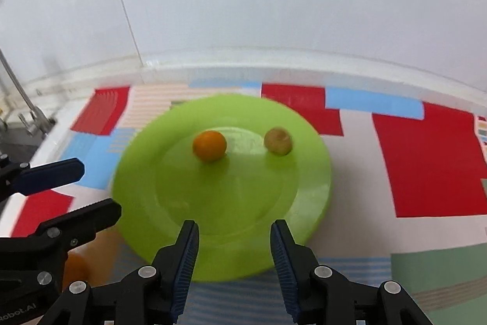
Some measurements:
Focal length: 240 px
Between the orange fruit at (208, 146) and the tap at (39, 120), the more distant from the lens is the tap.
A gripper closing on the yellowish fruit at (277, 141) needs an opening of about 3 centimetres.
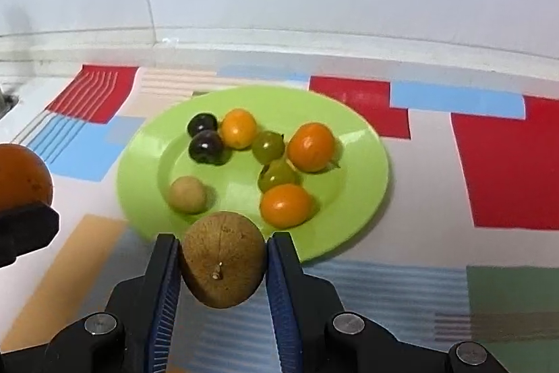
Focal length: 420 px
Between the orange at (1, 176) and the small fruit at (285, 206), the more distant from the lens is the small fruit.
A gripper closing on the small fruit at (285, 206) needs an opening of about 4 centimetres.
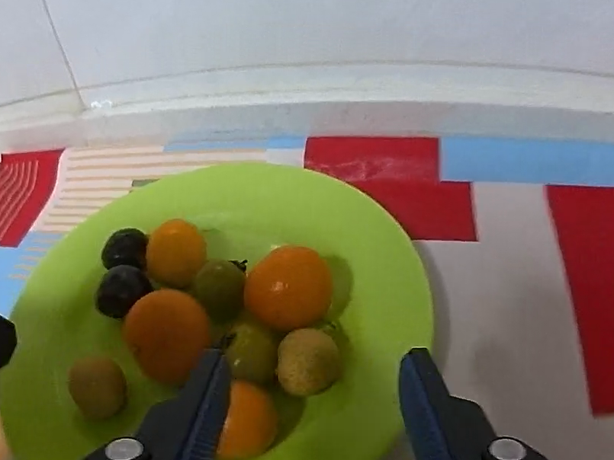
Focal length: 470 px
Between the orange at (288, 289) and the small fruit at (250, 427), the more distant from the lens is the orange.
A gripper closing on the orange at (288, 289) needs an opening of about 4 centimetres.
